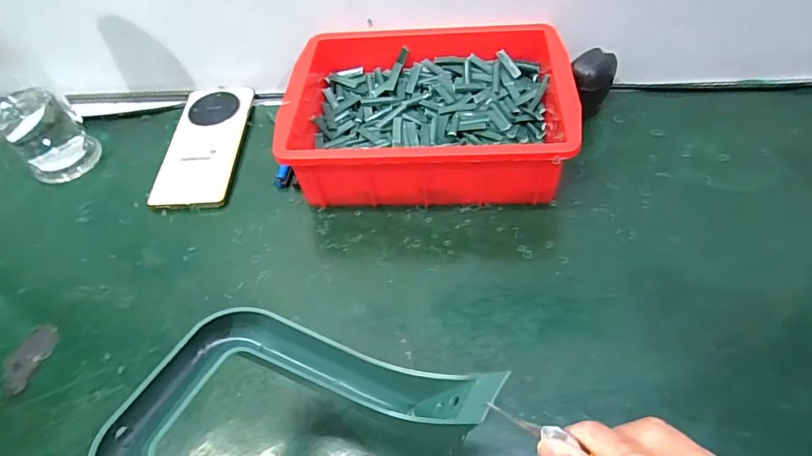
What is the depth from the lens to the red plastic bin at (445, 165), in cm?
45.5
